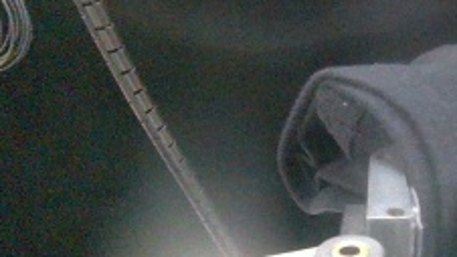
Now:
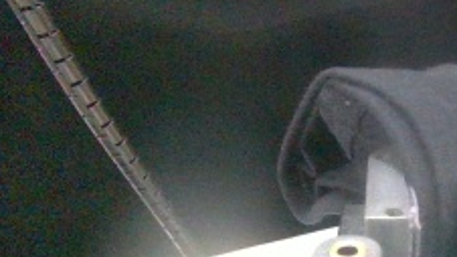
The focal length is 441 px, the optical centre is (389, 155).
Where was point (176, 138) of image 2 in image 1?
[197, 149]
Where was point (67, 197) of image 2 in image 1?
[90, 200]
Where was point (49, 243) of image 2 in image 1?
[69, 244]
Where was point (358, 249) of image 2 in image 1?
on the gripper
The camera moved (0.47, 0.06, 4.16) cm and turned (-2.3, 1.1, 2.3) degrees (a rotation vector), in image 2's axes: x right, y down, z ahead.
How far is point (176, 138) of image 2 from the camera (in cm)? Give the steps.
In image 1: (197, 149)
Lens distortion: small
Corrected for the turn = (197, 149) rotated by (2.3, -1.1, -2.3) degrees = (186, 139)
Parallax in x = 186 − 176 = 10 px
Pixels from centre = 186 − 389 = -203 px
Depth = (focal length × move right − pixels from centre × move ahead) ÷ parallax = (441 × 0.47 − (-203) × 4.16) ÷ 10 = (207.27 − (-844.48)) ÷ 10 = 1051.75 ÷ 10 = 105.2 cm
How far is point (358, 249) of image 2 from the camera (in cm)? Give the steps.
In image 1: it moves with the camera, so can't triangulate
Depth by eye ≈ 7.3 cm
